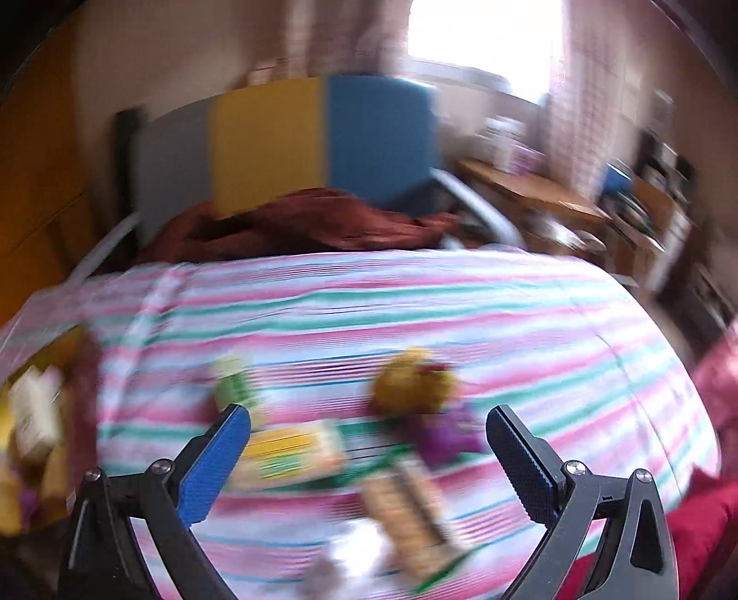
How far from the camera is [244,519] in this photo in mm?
165

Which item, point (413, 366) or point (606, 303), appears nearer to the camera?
point (413, 366)

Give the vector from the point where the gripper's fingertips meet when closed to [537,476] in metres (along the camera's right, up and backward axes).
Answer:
(0.050, -0.010, 0.063)

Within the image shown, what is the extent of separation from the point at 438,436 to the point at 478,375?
4.15 inches

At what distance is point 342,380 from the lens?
27.5cm

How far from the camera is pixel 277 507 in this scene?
0.177 m

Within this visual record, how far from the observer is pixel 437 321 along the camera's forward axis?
33.8cm

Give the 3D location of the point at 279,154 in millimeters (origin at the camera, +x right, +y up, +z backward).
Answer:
(-280, 536, -758)

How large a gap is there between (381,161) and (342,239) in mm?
485

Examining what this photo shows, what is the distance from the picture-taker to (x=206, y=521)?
15.7 cm

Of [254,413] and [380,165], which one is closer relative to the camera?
[254,413]

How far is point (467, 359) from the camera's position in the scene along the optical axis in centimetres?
29.6

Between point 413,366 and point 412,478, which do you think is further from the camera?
point 413,366

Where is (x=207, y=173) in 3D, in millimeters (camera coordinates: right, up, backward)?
(-538, 503, -745)

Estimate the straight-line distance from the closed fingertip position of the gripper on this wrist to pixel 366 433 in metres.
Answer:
0.120

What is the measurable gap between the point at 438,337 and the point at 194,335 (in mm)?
295

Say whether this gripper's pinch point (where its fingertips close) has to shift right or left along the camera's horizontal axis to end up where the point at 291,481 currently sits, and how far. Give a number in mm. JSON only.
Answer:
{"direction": "left", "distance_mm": 58}

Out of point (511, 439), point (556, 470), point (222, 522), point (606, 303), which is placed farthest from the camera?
point (606, 303)

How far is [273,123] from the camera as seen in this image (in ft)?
2.307

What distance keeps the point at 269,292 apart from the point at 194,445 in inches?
12.33

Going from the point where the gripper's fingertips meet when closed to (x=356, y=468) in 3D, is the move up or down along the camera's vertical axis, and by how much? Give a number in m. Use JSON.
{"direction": "down", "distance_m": 0.081}

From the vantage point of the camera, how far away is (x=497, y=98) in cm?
90.5

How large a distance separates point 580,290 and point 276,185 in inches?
34.65

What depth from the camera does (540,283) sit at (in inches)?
16.22

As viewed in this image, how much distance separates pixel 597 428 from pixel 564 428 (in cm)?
5.2

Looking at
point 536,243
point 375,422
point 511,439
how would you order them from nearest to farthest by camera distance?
1. point 511,439
2. point 375,422
3. point 536,243

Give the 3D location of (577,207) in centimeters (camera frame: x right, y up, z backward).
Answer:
(76.3, 42.1, -76.1)
